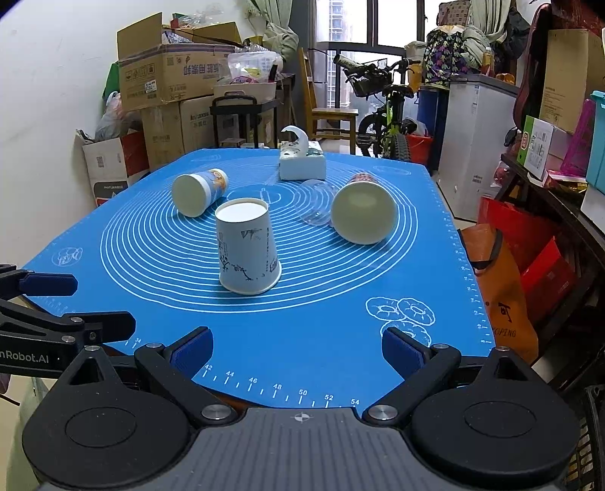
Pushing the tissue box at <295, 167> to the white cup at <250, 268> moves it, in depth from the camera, closer
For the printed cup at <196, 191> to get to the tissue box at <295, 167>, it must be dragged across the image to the right.
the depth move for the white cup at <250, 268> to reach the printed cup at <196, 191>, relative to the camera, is farther
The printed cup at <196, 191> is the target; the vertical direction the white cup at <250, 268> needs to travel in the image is up.
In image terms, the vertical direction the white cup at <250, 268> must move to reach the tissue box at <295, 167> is up.
